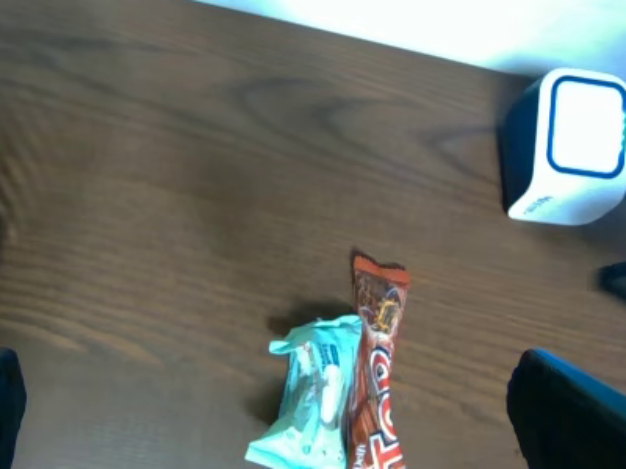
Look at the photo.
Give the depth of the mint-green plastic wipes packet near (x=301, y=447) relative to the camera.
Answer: The camera is 34.7 cm from the mint-green plastic wipes packet near (x=301, y=447).
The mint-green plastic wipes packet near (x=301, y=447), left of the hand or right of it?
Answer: It's right for the mint-green plastic wipes packet near (x=301, y=447).
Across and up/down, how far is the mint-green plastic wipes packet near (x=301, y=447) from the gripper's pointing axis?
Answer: The in-plane displacement from the gripper axis to the mint-green plastic wipes packet near (x=301, y=447) amounts to 2.5 cm right and 23.5 cm down.
